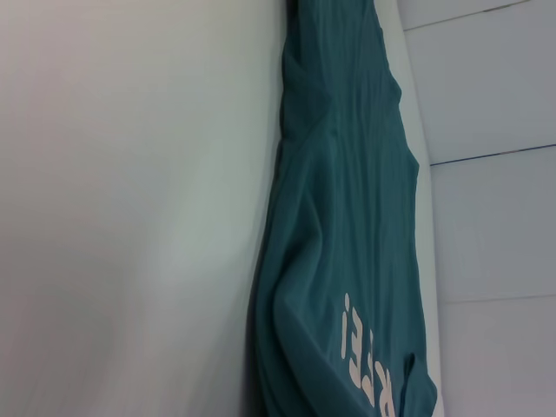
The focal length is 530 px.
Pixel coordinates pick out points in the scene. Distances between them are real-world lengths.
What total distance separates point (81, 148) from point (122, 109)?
2.5cm

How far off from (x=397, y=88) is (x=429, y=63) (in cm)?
39.8

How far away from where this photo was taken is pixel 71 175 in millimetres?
139

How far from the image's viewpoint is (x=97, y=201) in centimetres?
14.8

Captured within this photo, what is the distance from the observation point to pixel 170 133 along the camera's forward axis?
188 millimetres

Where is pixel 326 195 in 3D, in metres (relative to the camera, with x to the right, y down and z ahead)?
(0.030, -0.010, 0.296)

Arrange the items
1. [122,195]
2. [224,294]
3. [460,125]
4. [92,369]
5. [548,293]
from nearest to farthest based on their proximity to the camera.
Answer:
1. [92,369]
2. [122,195]
3. [224,294]
4. [548,293]
5. [460,125]

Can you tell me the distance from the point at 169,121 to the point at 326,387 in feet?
0.39

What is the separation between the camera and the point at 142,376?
15.8 cm

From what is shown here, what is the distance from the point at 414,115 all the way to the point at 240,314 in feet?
3.12

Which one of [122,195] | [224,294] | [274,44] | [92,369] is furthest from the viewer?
[274,44]

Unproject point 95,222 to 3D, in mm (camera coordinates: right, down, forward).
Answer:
(-48, 3, 145)

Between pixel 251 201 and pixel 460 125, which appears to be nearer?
pixel 251 201

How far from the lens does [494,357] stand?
1.00 metres

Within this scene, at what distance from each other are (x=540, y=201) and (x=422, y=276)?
45.3cm

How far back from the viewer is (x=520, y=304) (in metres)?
1.05

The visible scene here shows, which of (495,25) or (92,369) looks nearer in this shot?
(92,369)

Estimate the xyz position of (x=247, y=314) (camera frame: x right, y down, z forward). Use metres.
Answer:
(-0.011, 0.044, 0.229)

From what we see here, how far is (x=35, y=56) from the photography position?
0.13 metres

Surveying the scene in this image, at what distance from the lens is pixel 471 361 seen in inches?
39.87

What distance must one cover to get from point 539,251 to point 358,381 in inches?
34.03

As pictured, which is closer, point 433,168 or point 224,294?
point 224,294

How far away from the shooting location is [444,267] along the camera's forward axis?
1.16m
